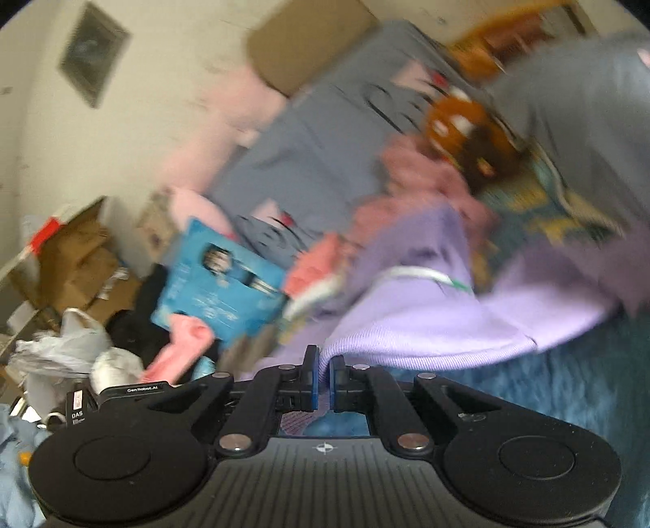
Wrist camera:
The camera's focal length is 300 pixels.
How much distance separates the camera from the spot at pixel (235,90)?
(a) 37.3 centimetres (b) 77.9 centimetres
(b)
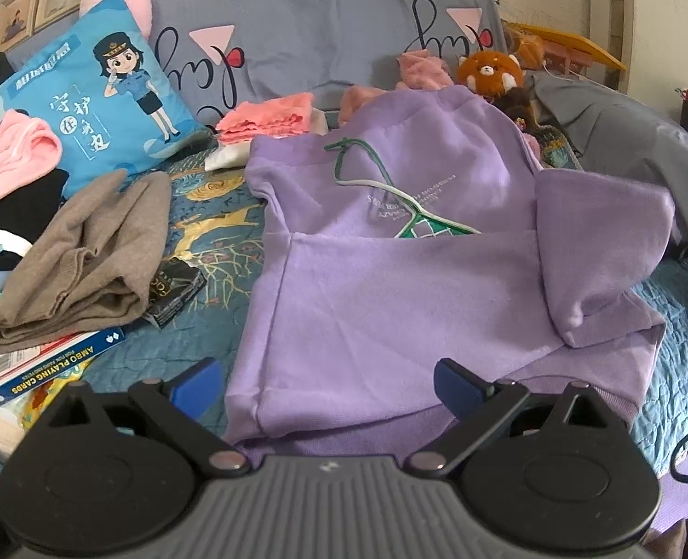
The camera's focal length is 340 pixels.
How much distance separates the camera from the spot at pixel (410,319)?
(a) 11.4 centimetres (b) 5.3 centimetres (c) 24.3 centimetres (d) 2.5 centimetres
(c)
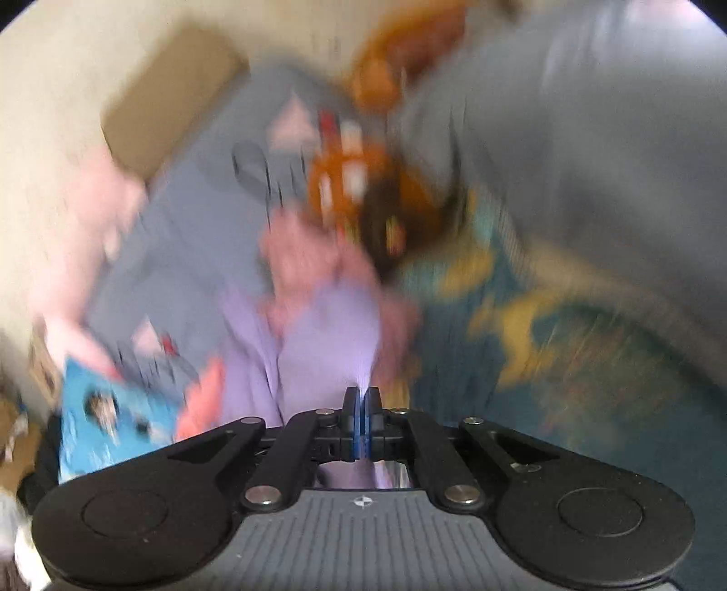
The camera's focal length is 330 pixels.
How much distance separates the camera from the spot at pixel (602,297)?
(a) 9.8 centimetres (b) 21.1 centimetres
(b)
